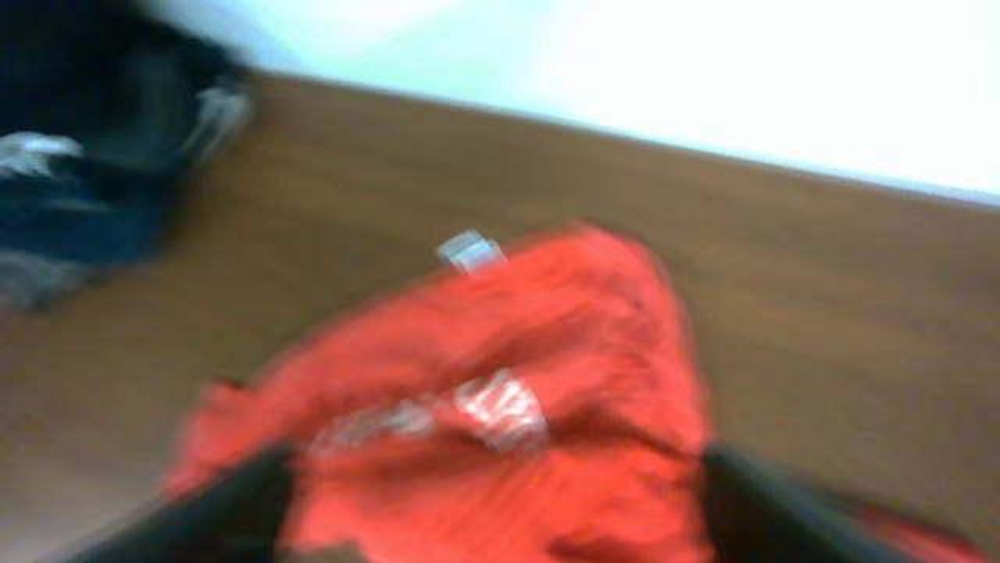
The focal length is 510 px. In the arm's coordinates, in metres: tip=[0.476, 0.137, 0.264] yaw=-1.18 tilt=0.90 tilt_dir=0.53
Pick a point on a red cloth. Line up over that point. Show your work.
Red cloth: pixel (488, 407)
Spot straight below the gripper: (564, 511)
Offset right in the image ≈ -0.047 m
Offset up in the image ≈ 0.064 m
Image right, in the arm's axes = (cos(yaw), sin(yaw)) = (cos(-1.18), sin(-1.18)) = (0.381, -0.925)
Image up, in the arm's axes = (-sin(yaw), cos(yaw)) = (0.925, 0.381)
Move = offset right × image right + offset up × image up = -0.047 × (0.381, -0.925) + 0.064 × (0.925, 0.381) = (0.041, 0.068) m
Target = tip + move = (0.476, 0.137) + (0.041, 0.068) = (0.517, 0.205) m
Distance to move = √(0.041² + 0.068²) = 0.079 m
Lined up already (within 0.02 m)? 0.079 ≥ 0.02, so no
